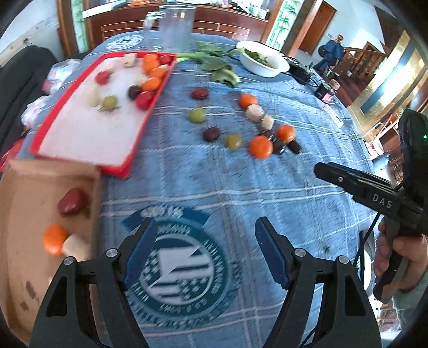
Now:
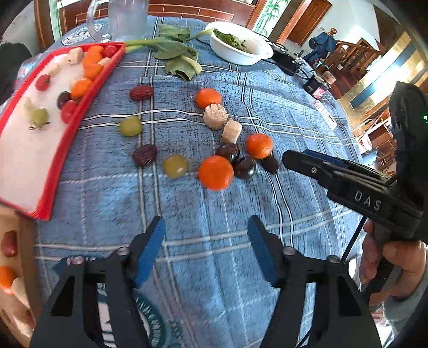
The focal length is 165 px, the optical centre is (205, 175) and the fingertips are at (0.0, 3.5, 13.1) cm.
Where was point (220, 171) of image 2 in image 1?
[264, 145]
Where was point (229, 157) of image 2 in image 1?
[268, 138]
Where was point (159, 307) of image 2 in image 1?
[224, 247]
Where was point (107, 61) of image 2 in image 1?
[167, 67]
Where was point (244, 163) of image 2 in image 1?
[277, 144]
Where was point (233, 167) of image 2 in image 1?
[272, 144]
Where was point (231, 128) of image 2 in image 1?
[268, 120]
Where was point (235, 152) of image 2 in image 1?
[271, 135]
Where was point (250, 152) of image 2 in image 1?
[280, 137]
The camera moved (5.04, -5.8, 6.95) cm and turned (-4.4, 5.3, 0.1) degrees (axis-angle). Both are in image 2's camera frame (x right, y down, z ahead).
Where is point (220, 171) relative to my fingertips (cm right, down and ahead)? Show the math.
Same point in image 1: (264, 145)
Lens distortion: too large to triangulate
Depth ≈ 15.7 cm
Right of the camera = (x - centre x) × depth / focal length = (220 - 205) × 15.7 / 165 = 1.4 cm
Down from the camera = (y - centre y) × depth / focal length = (171 - 175) × 15.7 / 165 = -0.4 cm
From the fingertips = (right, down, depth) - fingertips = (1.4, -0.4, 15.7) - (0.0, 3.5, 13.1) = (1.4, -3.9, 2.6) cm
Between the fingers? no
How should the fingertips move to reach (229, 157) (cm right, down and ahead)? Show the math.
Same point in image 1: (268, 138)
Lens distortion: too large to triangulate
Depth ≈ 17.5 cm
Right of the camera = (x - centre x) × depth / focal length = (229 - 205) × 17.5 / 165 = 2.5 cm
Down from the camera = (y - centre y) × depth / focal length = (157 - 175) × 17.5 / 165 = -1.9 cm
From the fingertips = (right, down, depth) - fingertips = (2.5, -1.9, 17.5) - (0.0, 3.5, 13.1) = (2.5, -5.4, 4.4) cm
Between the fingers? no
